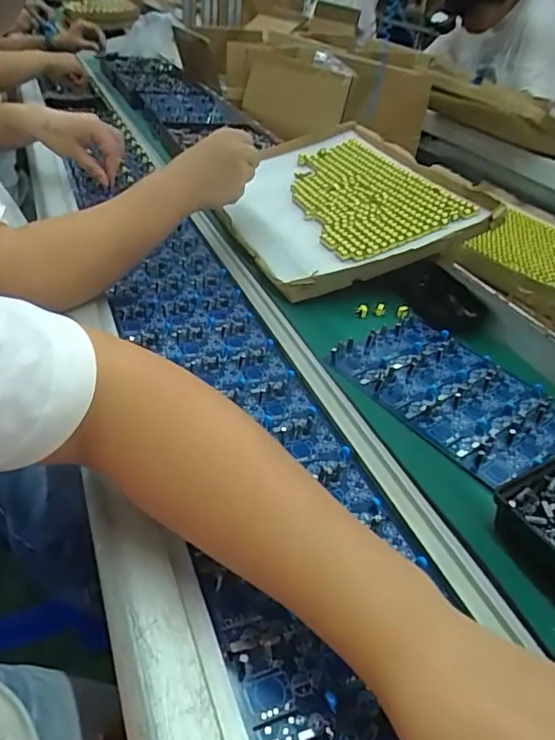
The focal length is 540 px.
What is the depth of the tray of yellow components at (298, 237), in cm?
66.2
